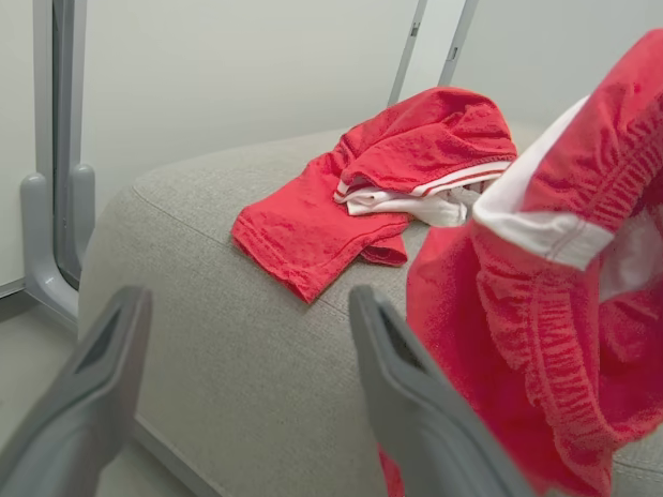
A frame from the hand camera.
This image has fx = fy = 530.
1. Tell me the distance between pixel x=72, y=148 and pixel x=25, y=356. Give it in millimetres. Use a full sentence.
The vector from pixel x=72, y=148 to pixel x=25, y=356 has a length of 306 mm.
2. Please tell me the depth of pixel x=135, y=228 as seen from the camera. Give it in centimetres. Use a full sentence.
Pixel x=135, y=228 is at a depth of 47 cm.
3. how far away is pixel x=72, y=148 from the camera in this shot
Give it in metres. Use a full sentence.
Relative to the camera, pixel x=72, y=148 sits at a depth of 0.71 m.
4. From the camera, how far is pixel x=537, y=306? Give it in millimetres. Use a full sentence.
In camera coordinates, pixel x=537, y=306 has a depth of 201 mm.
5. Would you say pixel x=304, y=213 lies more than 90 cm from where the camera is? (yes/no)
no
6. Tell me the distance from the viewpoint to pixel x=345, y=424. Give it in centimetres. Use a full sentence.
Pixel x=345, y=424 appears at a camera distance of 36 cm.
